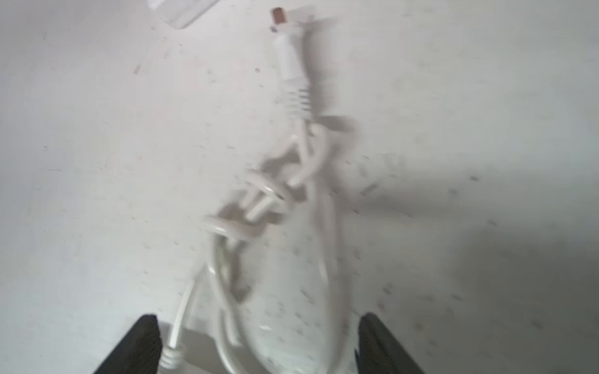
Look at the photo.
depth reading for point 264,224: 17 cm
point 130,168 depth estimate: 21 cm
point 455,145 camera range: 15 cm
depth of point 324,258: 15 cm
distance point 550,339 to point 219,62: 19 cm
depth order point 550,339 vs point 312,8 - farther: point 312,8
3D dist point 324,258 to point 130,168: 15 cm
sensor-to-point 219,62 distance: 20 cm
